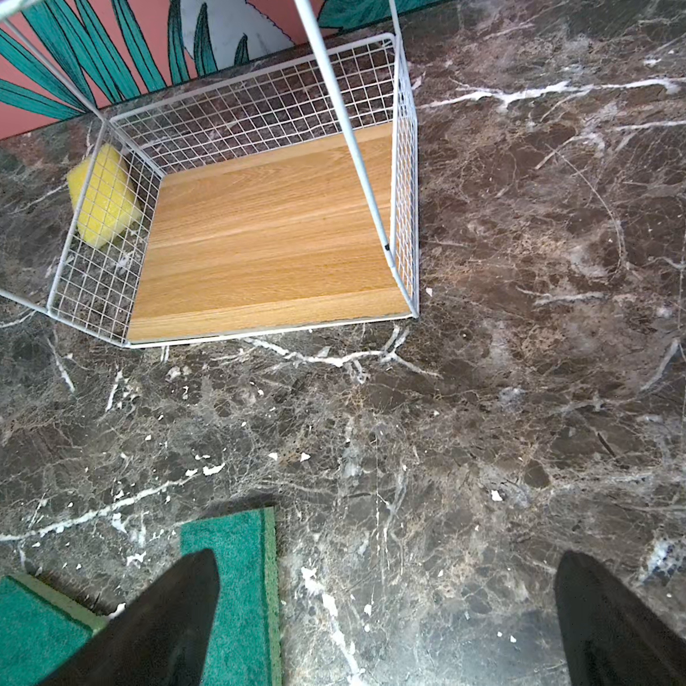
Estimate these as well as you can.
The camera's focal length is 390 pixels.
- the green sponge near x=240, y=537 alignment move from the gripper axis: 107 mm to the left, 156 mm down
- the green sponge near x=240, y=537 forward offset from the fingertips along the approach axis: 137 mm
